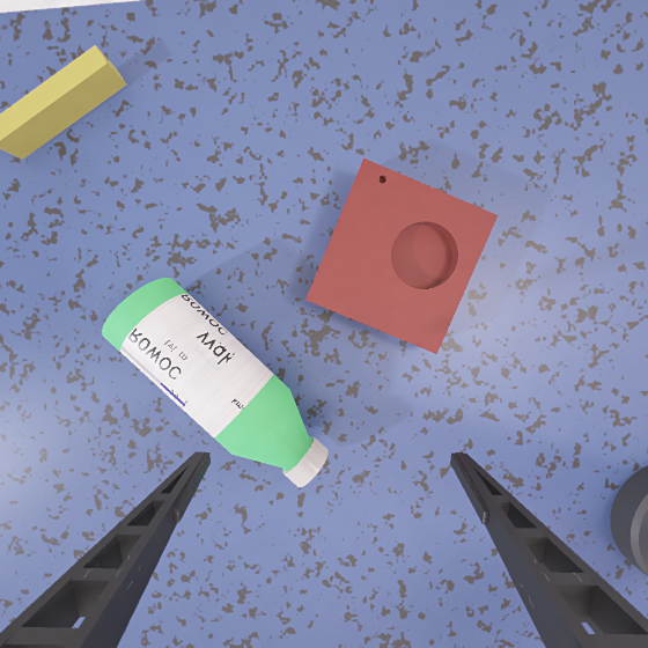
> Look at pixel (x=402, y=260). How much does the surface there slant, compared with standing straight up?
90°.
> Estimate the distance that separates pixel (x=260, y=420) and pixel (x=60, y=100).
24.1 cm.
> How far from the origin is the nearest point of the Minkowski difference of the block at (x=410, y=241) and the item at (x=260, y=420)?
5.0 cm.
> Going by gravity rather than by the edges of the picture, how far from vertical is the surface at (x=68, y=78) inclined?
90°.
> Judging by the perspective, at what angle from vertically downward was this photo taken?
4°.
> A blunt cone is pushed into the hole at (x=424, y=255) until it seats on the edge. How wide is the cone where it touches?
4.2 cm.
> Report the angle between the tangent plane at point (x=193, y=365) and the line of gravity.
75°.
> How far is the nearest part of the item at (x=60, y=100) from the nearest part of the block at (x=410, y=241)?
17.3 cm.
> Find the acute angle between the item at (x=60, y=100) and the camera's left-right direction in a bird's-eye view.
34°.
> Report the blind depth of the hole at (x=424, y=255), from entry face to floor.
0.9 cm.
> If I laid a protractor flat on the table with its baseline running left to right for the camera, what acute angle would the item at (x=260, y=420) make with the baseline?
44°.
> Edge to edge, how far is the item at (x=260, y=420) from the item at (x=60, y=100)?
13.3 cm.
